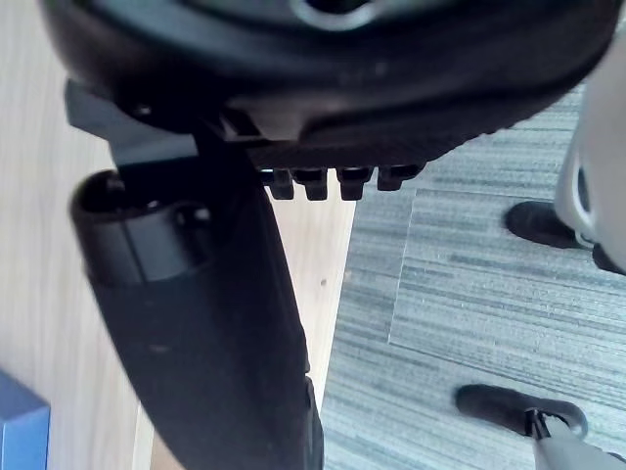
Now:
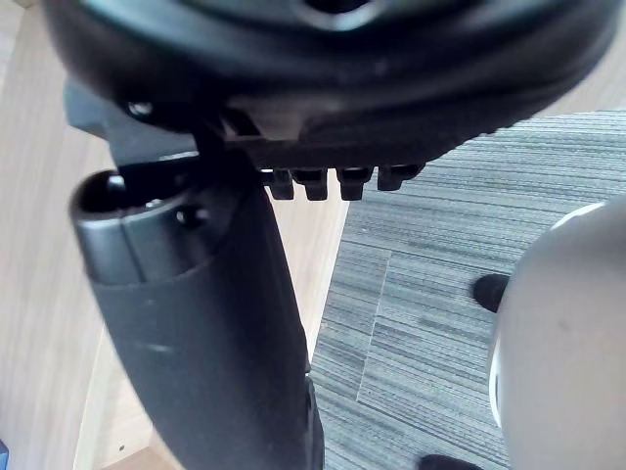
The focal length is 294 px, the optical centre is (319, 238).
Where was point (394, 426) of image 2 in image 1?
[428, 362]
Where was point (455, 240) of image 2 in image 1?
[484, 171]
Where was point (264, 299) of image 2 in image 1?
on the gripper
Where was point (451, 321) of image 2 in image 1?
[483, 254]
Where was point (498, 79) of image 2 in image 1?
on the gripper
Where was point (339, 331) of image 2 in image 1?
[365, 277]
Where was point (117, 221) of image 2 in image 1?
moved
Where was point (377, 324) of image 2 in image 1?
[404, 266]
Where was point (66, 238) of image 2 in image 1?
[91, 155]
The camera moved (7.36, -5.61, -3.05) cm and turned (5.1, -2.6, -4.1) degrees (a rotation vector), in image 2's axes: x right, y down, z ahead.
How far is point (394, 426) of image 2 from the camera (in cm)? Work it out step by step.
Match in image 1: (428, 362)
Lens distortion: small
With the camera's turn undone = (428, 362) rotated by (-5.1, 2.6, 4.1) degrees = (438, 405)
Shift in x = 438 - 394 = 44 px
Pixels from centre = 438 - 319 = 119 px
Depth = (focal length * move right - pixels from centre * move ahead) / shift = (294 * 7.36 - 119 * (-3.05)) / 44 = (2163.84 - (-362.95)) / 44 = 2526.79 / 44 = 57.4 cm
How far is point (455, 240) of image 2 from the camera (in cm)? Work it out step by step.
Match in image 1: (484, 171)
Lens distortion: small
With the camera's turn undone = (484, 171) rotated by (-5.1, 2.6, 4.1) degrees = (503, 209)
Shift in x = 503 - 455 = 48 px
Pixels from centre = 503 - 319 = 184 px
Depth = (focal length * move right - pixels from centre * move ahead) / shift = (294 * 7.36 - 184 * (-3.05)) / 48 = (2163.84 - (-561.2)) / 48 = 2725.04 / 48 = 56.8 cm
